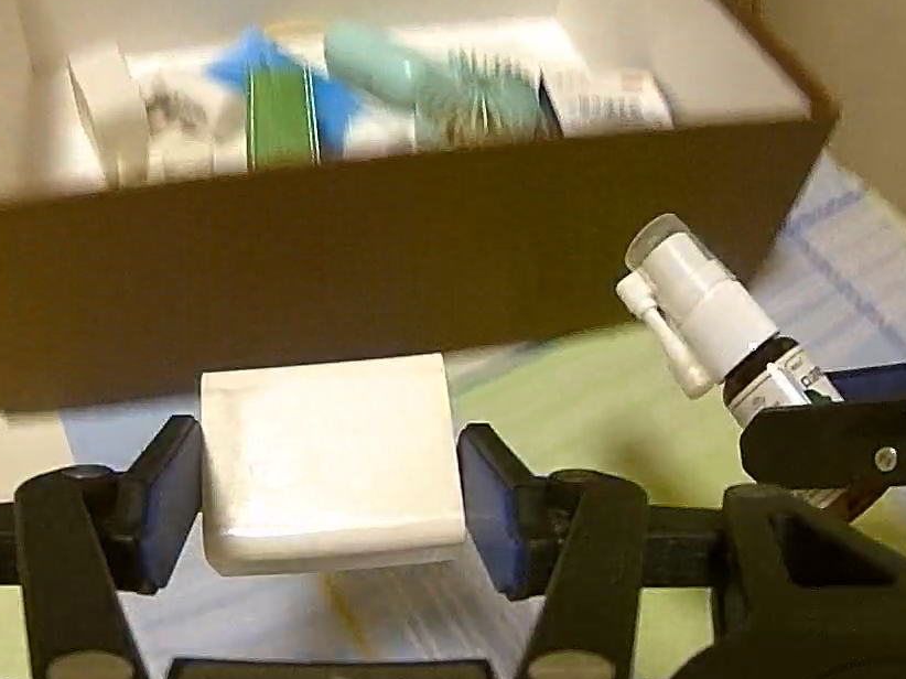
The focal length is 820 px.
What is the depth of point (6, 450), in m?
0.30
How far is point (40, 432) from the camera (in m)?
0.31
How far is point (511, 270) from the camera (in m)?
0.30
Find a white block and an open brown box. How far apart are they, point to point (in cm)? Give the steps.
White block: pixel (329, 475), depth ≈ 14.8 cm
Open brown box: pixel (354, 299), depth ≈ 29.5 cm
Gap in the image plane ≈ 2.4 cm
Depth gap = 29.5 − 14.8 = 14.7 cm
Total distance = √(gap in the image plane² + depth gap²) = √(2.4² + 14.7²) = 14.9 cm
